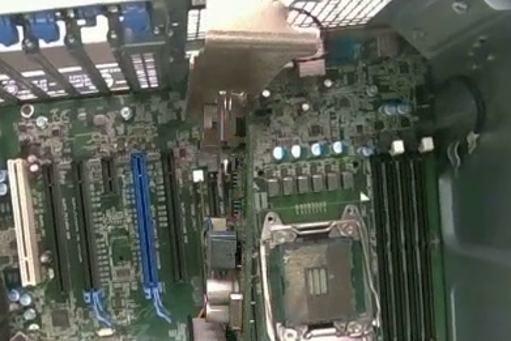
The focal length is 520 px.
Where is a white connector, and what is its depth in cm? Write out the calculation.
Position in the image: (16, 167)
Edges: (17, 160), (32, 286)
Size in pixels = sqrt((32 - 17)**2 + (286 - 160)**2) = 127 px
Actual size ~ 8.4 cm
Depth = focal length * actual size / size in pixels = 520 * 8.4 / 127 = 34.4 cm
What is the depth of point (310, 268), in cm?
36.0
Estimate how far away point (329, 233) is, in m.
0.36
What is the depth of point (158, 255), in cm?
35.9
